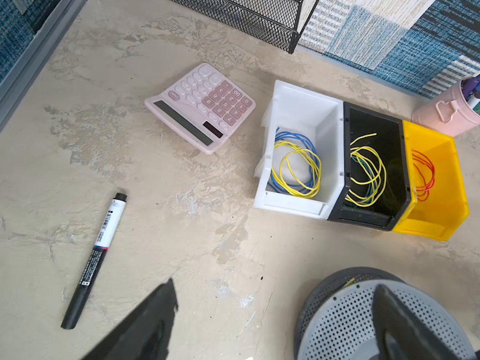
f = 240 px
Should someone push the pink calculator rightward, as the camera sees it, to bring it within the gripper's reach?
Answer:
yes
Would a rule saying the gripper must be to the left of the grey perforated spool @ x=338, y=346, in the camera's view, be satisfied?
Answer:
yes
Does the pink calculator sit sideways between the grey perforated spool and the image's left edge?
Answer:
yes
